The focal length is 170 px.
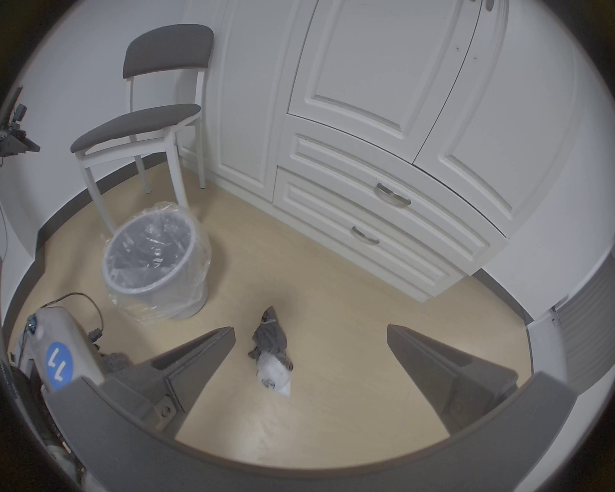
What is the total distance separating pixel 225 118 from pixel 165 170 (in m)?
0.67

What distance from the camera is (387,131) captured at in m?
0.35

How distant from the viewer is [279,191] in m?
0.65

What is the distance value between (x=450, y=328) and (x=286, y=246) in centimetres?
86.8

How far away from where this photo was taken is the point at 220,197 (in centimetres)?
77.8

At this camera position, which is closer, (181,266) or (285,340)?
(181,266)

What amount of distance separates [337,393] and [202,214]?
850 mm

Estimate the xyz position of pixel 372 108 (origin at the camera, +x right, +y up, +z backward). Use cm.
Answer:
(16.7, 35.3, -33.2)

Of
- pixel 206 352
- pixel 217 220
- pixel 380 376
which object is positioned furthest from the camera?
pixel 217 220

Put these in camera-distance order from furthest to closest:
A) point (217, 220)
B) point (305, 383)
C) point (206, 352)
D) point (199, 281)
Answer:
point (217, 220) > point (305, 383) > point (199, 281) > point (206, 352)

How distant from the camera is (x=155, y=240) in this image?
333mm

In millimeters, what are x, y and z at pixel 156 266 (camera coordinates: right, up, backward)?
(-381, -52, -331)

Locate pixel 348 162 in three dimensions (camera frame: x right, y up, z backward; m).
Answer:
(0.121, 0.243, -0.446)

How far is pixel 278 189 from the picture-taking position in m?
0.64

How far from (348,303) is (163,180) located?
46.93 inches

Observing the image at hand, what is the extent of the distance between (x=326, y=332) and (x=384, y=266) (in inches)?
13.41

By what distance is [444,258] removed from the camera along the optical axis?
1.515ft

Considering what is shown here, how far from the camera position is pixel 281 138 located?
494 mm

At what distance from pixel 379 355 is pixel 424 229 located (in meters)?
0.43

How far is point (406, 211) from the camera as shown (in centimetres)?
44.4

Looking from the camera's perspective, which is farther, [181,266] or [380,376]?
[380,376]

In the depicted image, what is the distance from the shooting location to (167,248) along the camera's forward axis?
0.35 m

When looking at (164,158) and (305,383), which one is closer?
(305,383)
